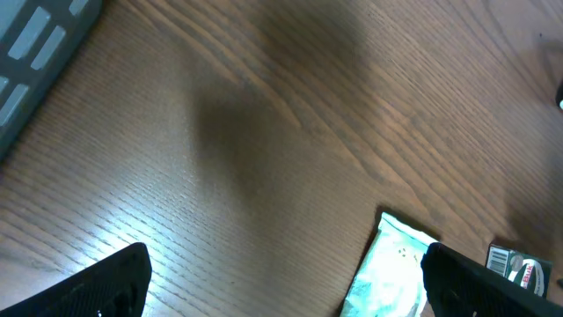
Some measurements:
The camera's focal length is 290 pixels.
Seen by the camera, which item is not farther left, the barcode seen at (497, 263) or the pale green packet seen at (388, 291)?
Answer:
the barcode
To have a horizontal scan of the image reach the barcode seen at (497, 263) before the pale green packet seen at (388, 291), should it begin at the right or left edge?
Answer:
right
